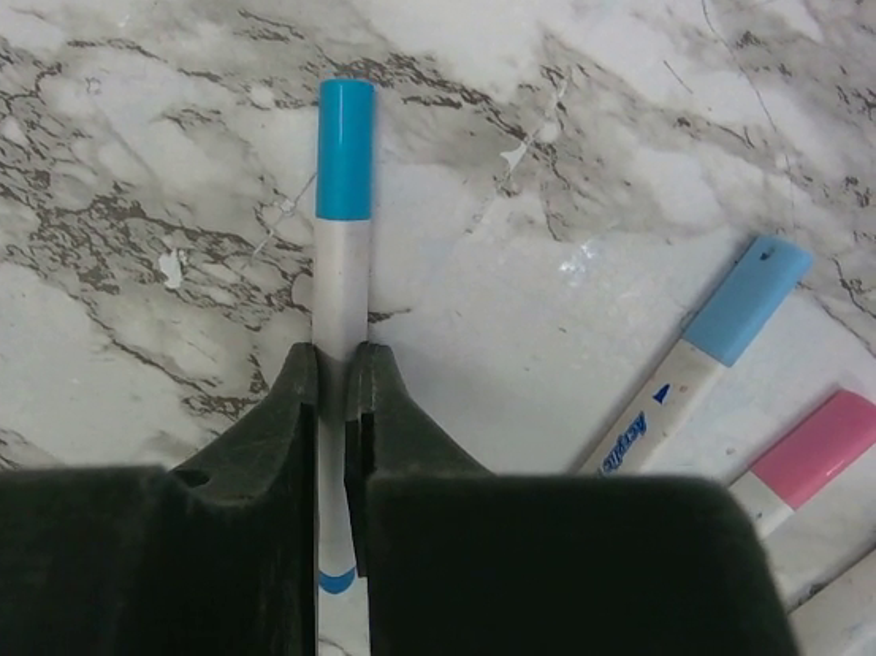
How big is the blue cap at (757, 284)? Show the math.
Physical span ~ 3.0 cm
Endpoints: (705, 351), (789, 244)
Span in the image = sqrt((789 - 705)**2 + (351 - 244)**2) = 136 px
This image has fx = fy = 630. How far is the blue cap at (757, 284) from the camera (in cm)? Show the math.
Distance from the camera = focal length * physical span / span in the image = 630 * 3.0 / 136 = 13.9 cm
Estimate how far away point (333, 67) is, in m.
0.14
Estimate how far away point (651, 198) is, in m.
0.14
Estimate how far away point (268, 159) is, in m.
0.15
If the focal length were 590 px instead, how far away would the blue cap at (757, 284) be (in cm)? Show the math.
Distance from the camera = focal length * physical span / span in the image = 590 * 3.0 / 136 = 13.0 cm
